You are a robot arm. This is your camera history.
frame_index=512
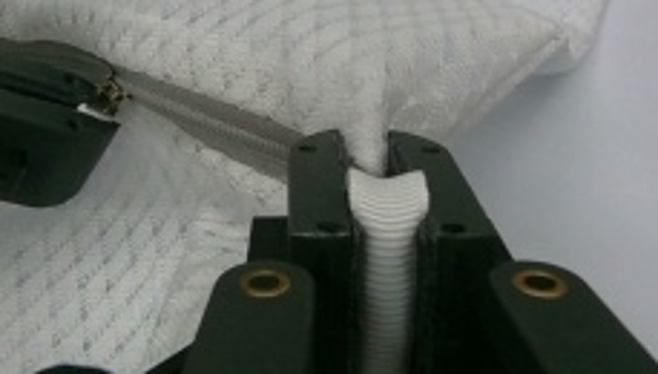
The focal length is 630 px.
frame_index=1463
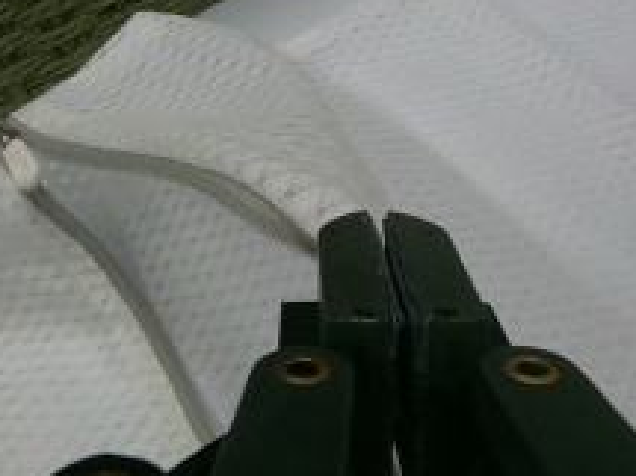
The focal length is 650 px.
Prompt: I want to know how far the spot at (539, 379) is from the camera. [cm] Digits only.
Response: 6.9

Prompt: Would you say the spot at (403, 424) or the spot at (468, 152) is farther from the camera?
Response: spot at (468, 152)

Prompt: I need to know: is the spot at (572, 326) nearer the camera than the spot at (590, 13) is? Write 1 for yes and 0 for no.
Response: 1

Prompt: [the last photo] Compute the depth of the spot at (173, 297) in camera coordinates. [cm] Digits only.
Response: 22.1

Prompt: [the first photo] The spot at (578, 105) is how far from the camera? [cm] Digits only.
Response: 21.1

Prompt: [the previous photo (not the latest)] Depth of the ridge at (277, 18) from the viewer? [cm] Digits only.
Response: 14.0

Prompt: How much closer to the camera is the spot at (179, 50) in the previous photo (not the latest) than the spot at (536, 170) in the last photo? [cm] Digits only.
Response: 9.4

